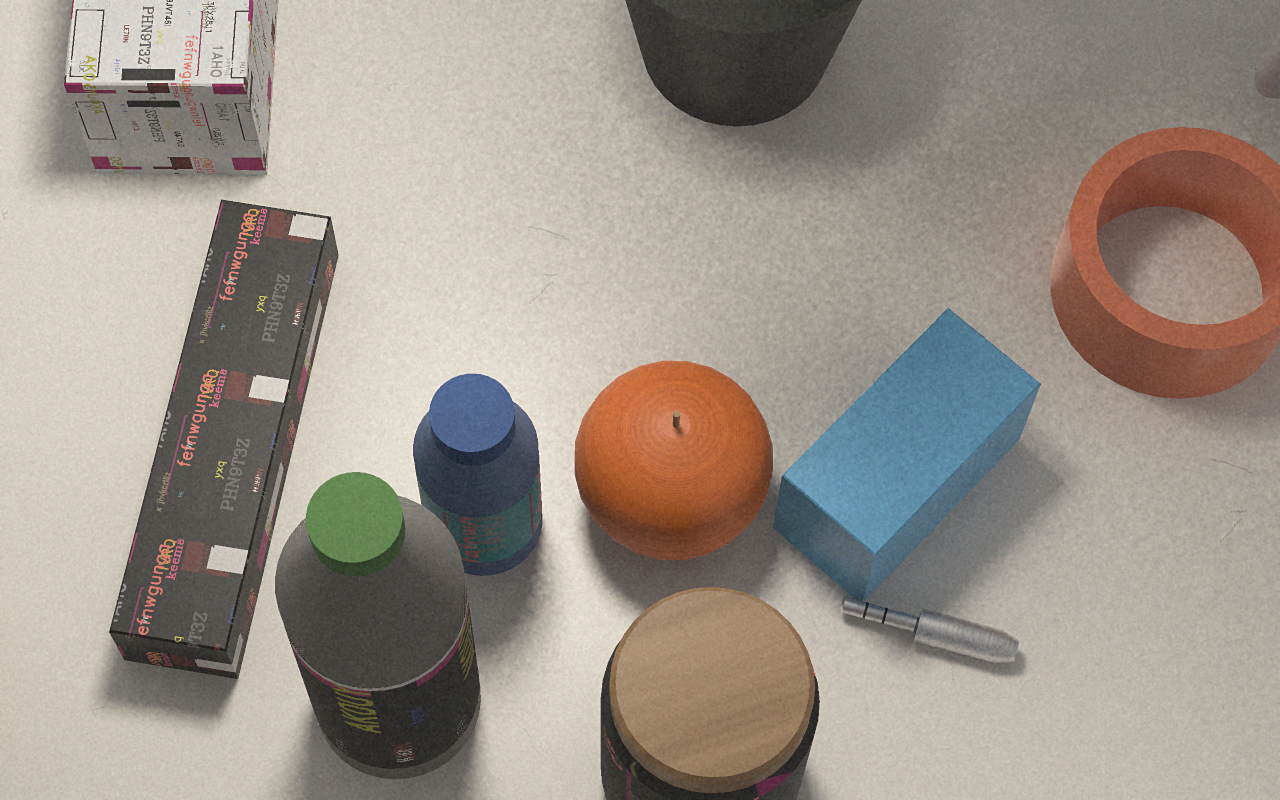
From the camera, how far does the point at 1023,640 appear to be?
1.004 m

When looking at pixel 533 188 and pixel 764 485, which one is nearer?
pixel 764 485

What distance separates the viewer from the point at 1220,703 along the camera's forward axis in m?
0.995

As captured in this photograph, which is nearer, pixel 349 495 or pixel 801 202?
pixel 349 495

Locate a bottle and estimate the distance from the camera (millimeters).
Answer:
[380,627], 841 millimeters

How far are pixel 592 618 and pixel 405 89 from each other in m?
0.245

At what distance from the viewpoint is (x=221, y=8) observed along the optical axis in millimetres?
1024

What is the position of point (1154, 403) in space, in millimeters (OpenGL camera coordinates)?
(205, -1, -1043)

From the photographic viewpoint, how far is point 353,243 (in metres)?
1.066

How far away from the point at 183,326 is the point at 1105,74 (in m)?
0.397

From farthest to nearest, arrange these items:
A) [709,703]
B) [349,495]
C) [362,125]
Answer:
[362,125], [709,703], [349,495]

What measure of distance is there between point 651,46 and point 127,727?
336mm

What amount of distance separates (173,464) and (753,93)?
0.899 ft

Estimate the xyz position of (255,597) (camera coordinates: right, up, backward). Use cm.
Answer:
(-14.7, -7.5, -100.1)

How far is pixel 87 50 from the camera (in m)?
1.015

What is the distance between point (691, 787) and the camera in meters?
0.873

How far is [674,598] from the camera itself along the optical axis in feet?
2.921

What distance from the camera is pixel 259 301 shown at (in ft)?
3.333
